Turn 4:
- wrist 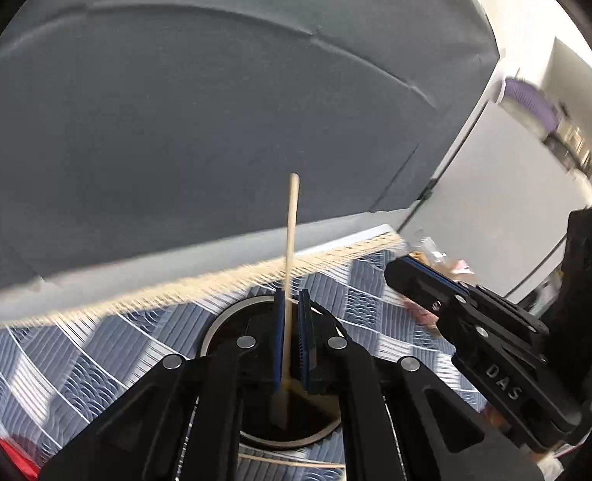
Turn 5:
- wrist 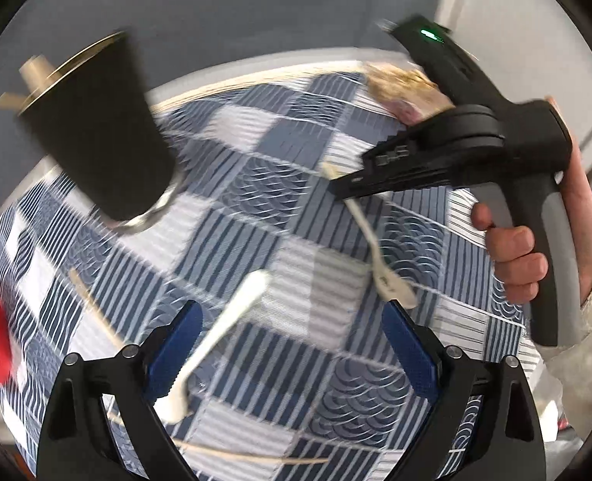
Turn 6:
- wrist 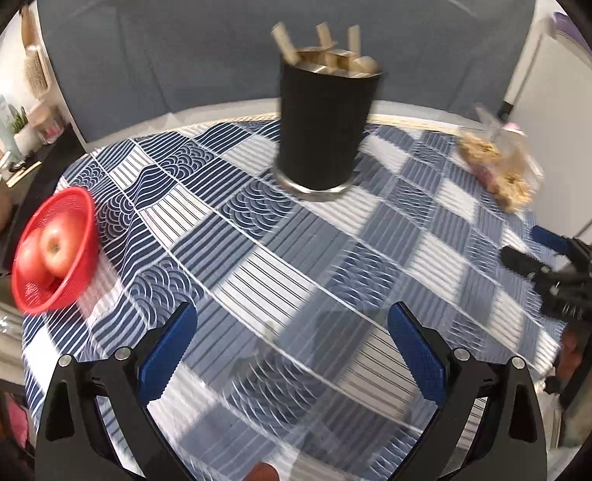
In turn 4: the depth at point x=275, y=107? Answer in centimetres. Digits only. 24.6
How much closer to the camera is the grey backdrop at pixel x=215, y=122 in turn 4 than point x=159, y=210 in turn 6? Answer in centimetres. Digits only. 5.5
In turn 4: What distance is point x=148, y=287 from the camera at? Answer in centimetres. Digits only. 26.1
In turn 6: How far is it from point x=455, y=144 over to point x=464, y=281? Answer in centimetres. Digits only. 30.0
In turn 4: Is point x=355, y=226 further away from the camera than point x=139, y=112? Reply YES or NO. YES
